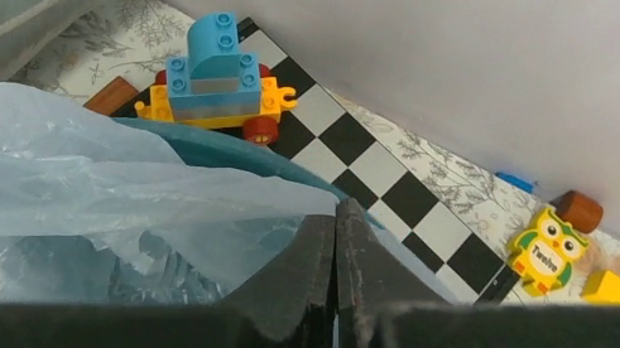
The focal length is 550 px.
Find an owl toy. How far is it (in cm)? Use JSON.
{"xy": [544, 249], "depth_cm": 46.3}
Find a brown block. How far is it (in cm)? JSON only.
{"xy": [116, 93], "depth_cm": 45.5}
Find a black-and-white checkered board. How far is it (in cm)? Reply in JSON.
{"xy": [325, 140], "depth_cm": 44.7}
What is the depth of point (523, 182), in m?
0.51
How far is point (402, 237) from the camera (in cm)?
42.6
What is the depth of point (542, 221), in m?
0.47
